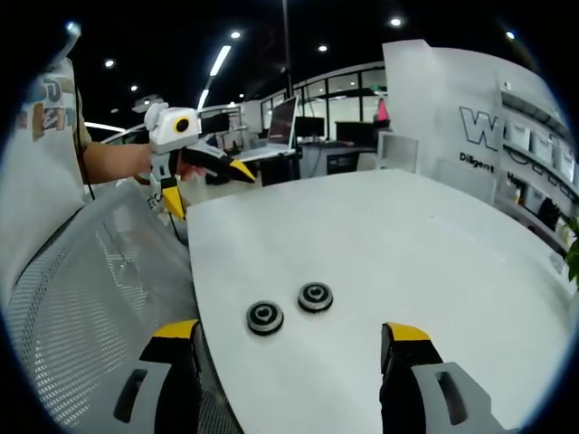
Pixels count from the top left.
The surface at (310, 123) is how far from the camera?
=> 225.0cm
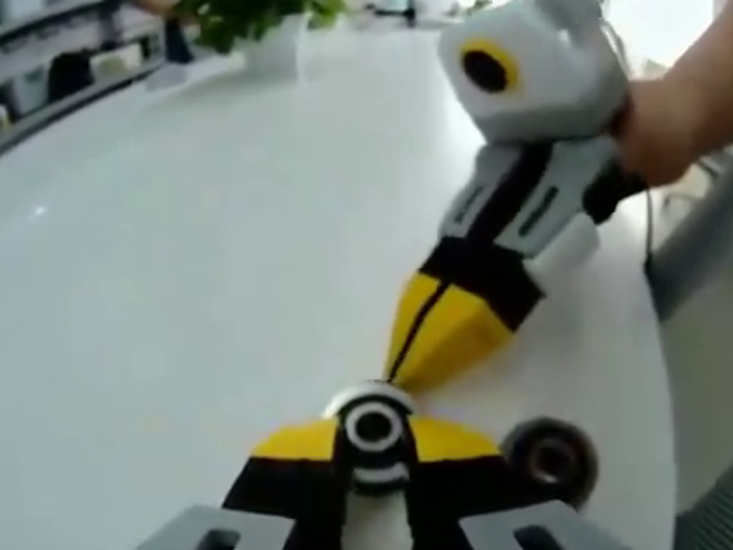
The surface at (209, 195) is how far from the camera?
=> 29.6cm
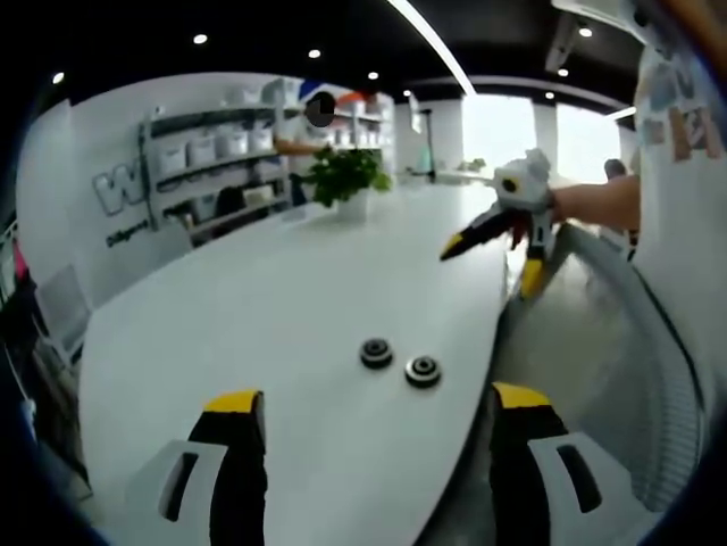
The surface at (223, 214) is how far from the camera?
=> 193.8cm
